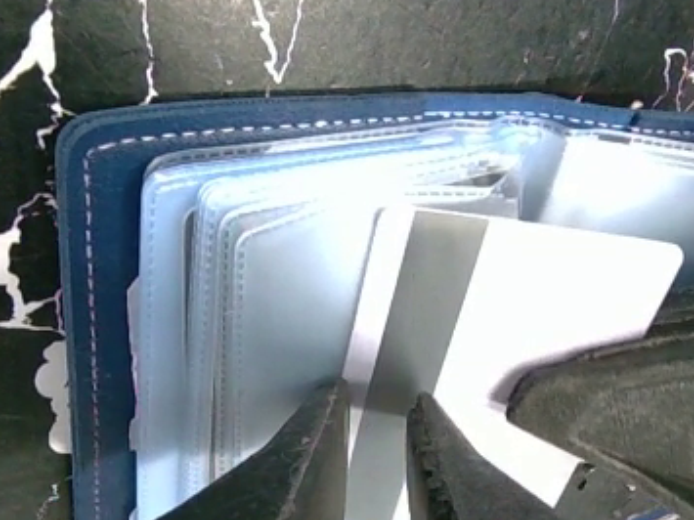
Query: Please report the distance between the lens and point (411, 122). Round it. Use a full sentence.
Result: The estimated depth of point (411, 122) from the camera is 13cm.
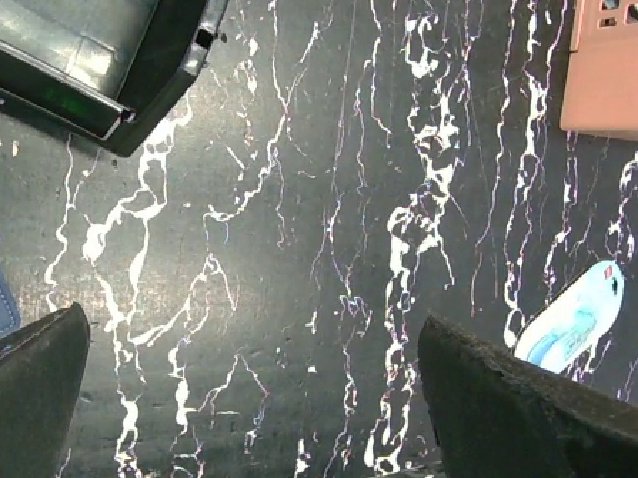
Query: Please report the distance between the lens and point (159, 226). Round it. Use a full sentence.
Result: The estimated depth of point (159, 226) from the camera is 32cm.
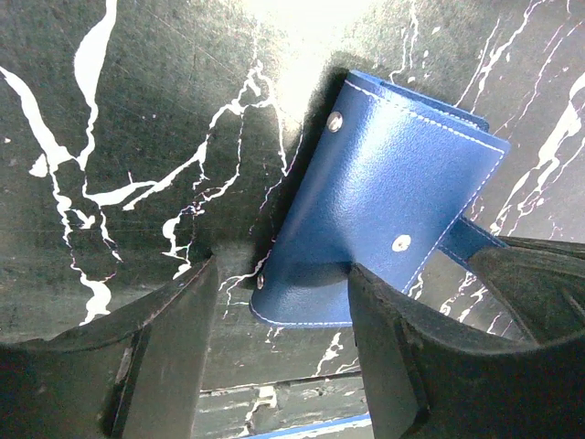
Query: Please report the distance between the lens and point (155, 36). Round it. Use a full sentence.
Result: The estimated depth of point (155, 36) from the camera is 10cm.
